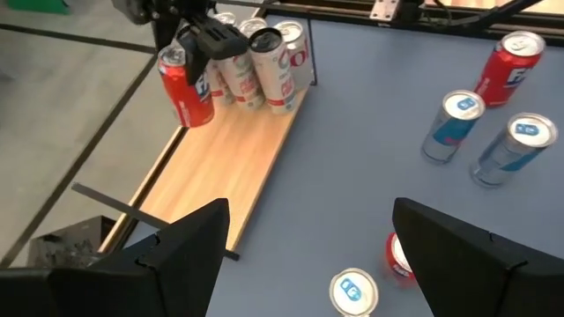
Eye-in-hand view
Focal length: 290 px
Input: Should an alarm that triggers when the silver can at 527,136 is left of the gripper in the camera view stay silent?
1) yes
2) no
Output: 1) yes
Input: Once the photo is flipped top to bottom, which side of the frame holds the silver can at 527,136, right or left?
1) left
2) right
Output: 2) right
